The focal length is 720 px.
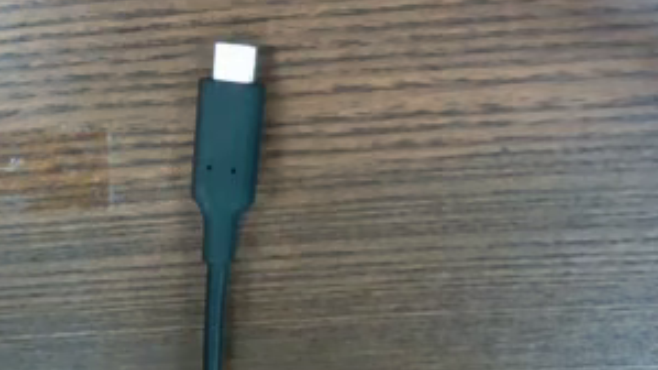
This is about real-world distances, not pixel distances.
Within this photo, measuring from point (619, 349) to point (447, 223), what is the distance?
4.7 cm

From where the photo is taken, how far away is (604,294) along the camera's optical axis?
154 millimetres

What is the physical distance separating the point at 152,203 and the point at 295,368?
47 millimetres

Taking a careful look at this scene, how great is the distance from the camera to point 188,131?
13.6 cm

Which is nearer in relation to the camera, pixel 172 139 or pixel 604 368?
pixel 172 139

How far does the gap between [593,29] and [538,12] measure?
1.1 centimetres

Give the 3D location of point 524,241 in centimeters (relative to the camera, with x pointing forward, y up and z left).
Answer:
(14.9, -1.2, -3.8)

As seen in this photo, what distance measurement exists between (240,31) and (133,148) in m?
0.030

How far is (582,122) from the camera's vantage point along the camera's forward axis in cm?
14.3

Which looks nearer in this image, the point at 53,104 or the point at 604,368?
the point at 53,104

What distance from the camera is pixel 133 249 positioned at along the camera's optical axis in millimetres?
141

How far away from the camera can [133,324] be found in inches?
5.71

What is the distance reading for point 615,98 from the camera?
143 mm

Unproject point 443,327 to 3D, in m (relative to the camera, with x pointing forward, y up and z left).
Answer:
(0.152, -0.030, -0.023)

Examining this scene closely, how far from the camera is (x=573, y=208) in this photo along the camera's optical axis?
14.8cm

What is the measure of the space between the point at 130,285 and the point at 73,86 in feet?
0.136

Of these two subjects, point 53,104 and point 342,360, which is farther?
point 342,360

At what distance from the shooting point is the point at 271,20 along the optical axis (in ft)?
0.435

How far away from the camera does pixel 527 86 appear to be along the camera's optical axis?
0.462ft

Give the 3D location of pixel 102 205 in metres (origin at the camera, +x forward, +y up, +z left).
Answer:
(0.138, -0.004, 0.045)

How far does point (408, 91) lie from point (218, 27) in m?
0.037
